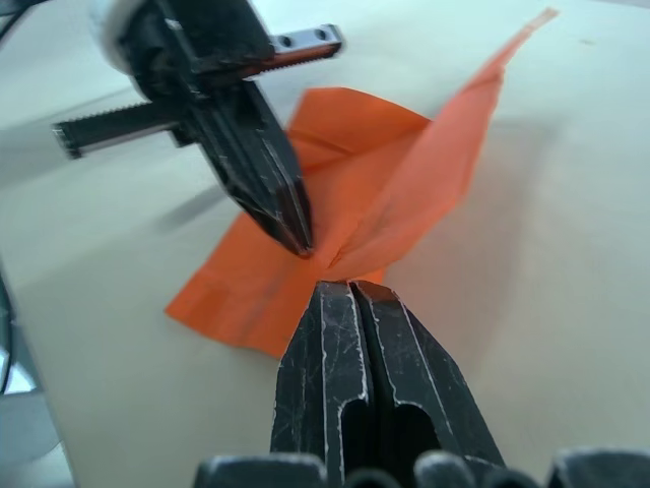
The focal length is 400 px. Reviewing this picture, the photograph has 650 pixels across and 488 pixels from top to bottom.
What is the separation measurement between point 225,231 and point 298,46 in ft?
0.270

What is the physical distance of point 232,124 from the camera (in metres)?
0.148

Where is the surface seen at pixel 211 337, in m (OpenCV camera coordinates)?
(-0.040, 0.034, 0.140)

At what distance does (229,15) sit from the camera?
0.146 metres

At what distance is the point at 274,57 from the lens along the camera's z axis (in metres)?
0.145

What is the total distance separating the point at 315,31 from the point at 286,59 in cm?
2.1

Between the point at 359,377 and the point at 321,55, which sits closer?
the point at 359,377

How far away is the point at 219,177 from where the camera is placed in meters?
0.155

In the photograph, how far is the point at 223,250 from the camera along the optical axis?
166 millimetres

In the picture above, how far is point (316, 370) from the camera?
2.42 inches

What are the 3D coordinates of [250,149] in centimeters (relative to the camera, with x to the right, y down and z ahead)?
(-2.8, -3.4, 14.8)

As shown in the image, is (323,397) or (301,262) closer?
(323,397)

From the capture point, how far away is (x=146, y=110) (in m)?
0.149

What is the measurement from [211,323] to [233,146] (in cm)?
6.5

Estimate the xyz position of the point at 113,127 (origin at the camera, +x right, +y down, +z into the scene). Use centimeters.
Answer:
(-7.6, -4.1, 14.1)

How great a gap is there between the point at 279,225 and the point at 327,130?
61 millimetres

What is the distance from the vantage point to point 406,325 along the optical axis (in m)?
0.072

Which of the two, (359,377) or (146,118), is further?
(146,118)

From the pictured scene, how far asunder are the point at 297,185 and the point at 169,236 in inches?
2.92

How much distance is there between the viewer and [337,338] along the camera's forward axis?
6.6 cm

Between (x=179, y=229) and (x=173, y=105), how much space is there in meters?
0.058
